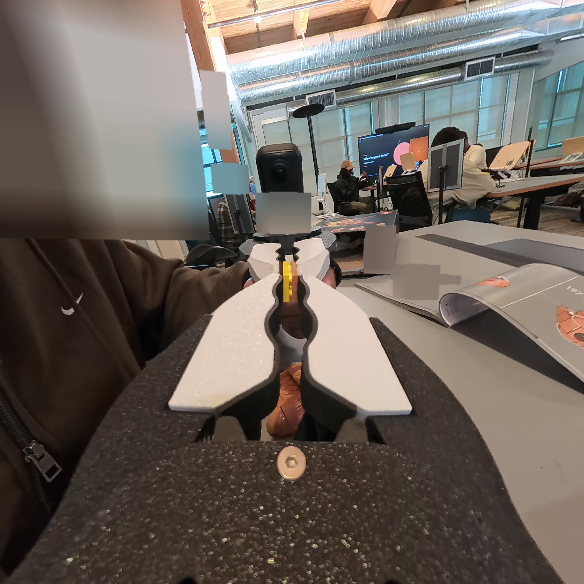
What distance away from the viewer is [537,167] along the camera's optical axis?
348.4cm

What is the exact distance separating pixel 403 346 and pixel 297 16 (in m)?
5.226

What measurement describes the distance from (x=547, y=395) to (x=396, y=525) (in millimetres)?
242

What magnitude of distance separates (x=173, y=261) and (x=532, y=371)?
0.452m

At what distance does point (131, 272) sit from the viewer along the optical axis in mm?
328

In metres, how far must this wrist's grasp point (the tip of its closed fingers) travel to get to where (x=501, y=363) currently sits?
0.230

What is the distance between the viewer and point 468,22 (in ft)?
12.298

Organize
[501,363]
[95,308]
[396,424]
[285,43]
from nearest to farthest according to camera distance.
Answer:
[396,424], [501,363], [95,308], [285,43]

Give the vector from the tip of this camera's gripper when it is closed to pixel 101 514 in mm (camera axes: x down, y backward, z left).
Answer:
(47, 102, 33)

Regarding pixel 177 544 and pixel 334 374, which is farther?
pixel 334 374

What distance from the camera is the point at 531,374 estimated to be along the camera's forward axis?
215mm

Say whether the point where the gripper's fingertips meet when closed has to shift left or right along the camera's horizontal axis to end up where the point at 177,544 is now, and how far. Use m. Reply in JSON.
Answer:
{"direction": "left", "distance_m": 0.018}

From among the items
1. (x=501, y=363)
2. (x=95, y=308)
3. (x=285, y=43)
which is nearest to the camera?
(x=501, y=363)

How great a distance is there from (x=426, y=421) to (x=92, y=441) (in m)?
0.080

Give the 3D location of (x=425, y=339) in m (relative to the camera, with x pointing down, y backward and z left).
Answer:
(0.055, -0.284, -0.154)

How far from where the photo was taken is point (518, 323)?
0.731 feet

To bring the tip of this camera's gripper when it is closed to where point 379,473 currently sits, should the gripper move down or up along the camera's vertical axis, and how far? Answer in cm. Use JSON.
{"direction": "down", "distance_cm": 4.5}

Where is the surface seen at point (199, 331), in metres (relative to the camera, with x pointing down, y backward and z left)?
(0.014, -0.087, 0.033)

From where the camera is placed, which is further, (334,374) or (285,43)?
(285,43)

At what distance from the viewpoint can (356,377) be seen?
0.237 ft

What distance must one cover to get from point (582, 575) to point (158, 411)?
7.89 inches

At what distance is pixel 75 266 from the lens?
0.250m

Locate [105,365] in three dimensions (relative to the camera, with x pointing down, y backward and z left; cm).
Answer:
(7.5, -25.2, 19.1)

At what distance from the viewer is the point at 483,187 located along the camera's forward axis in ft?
6.208

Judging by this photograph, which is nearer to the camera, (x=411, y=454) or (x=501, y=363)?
(x=411, y=454)

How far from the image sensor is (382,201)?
4810 millimetres

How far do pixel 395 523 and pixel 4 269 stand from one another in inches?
11.42
